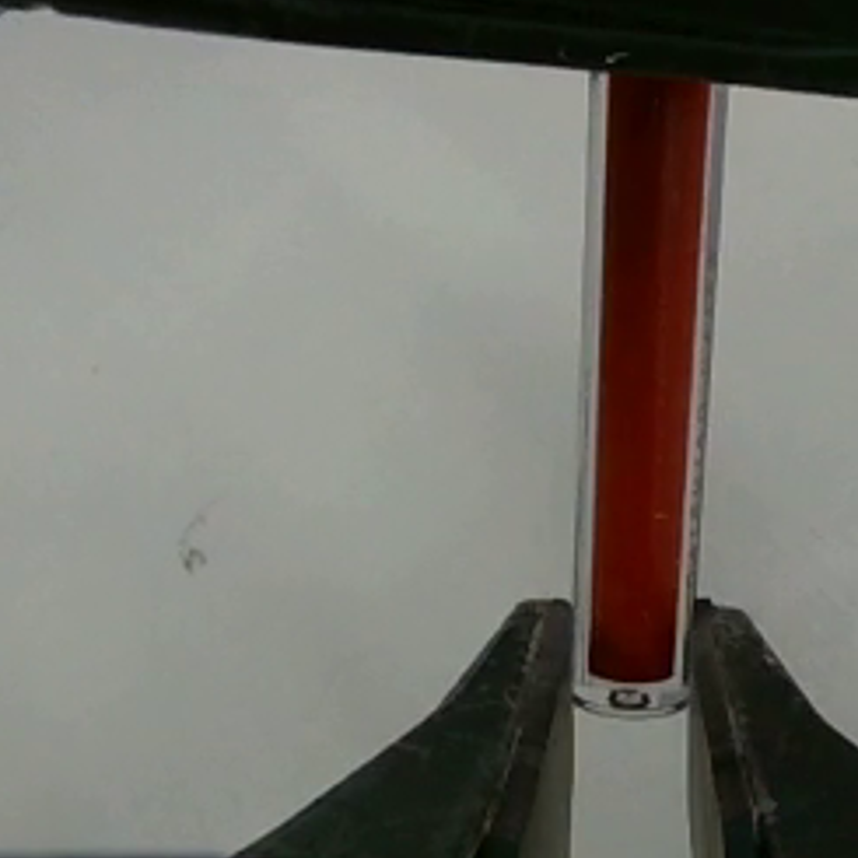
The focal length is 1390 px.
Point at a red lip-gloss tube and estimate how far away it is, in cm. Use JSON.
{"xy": [656, 362], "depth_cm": 13.6}
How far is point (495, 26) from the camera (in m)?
0.111
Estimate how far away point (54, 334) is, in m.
0.436
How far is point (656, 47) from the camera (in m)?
0.117
